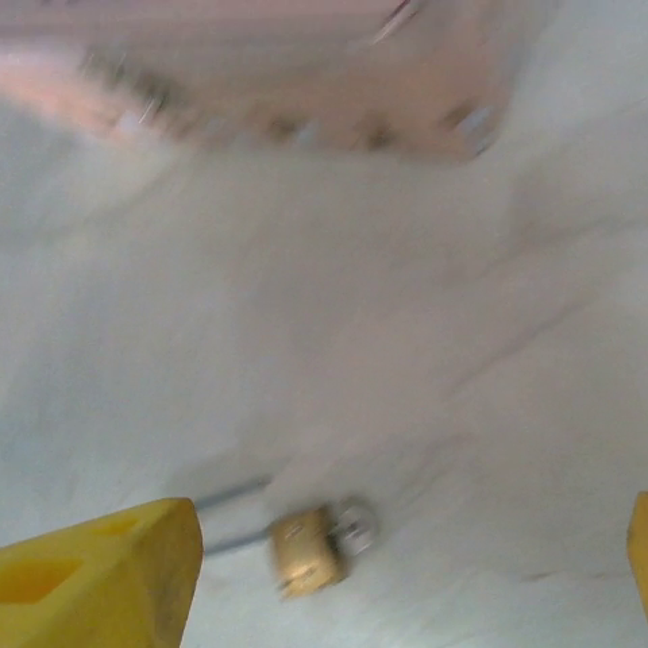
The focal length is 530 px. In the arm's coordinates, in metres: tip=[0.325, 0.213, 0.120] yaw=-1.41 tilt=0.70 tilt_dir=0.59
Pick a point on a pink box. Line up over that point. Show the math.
Pink box: at (412, 77)
Spot straight below the gripper: (509, 468)
Gap right in the image ≈ -0.013 m
Gap up in the image ≈ 0.118 m
Image right, in the arm's axes = (cos(yaw), sin(yaw)) = (cos(-1.41), sin(-1.41)) = (0.160, -0.987)
Image up, in the arm's axes = (-sin(yaw), cos(yaw)) = (0.987, 0.160)
Move = gap right × image right + gap up × image up = -0.013 × (0.160, -0.987) + 0.118 × (0.987, 0.160) = (0.114, 0.032) m
Target = tip + move = (0.325, 0.213) + (0.114, 0.032) = (0.439, 0.245) m
Length of the move = √(0.114² + 0.032²) = 0.118 m
Lined up before moving (within 0.02 m)? 0.118 ≥ 0.02, so no
